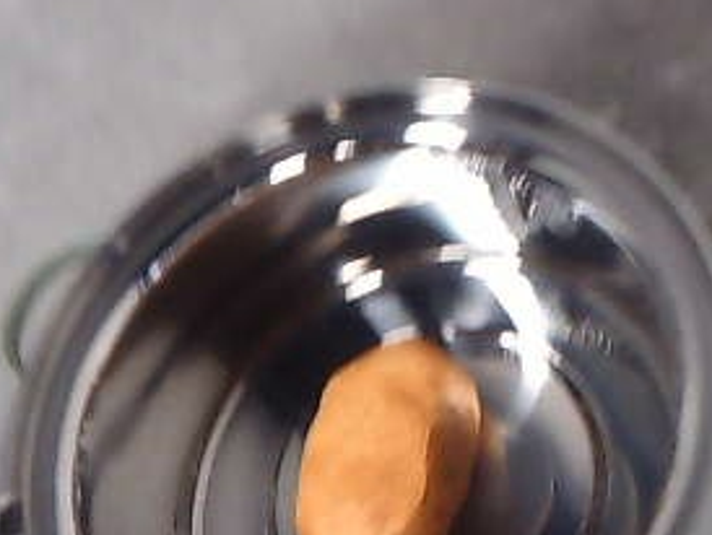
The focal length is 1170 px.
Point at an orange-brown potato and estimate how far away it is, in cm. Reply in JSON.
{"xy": [393, 432], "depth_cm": 38.4}
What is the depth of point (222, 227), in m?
0.413
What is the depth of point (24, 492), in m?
0.367
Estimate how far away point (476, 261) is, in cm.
44.4
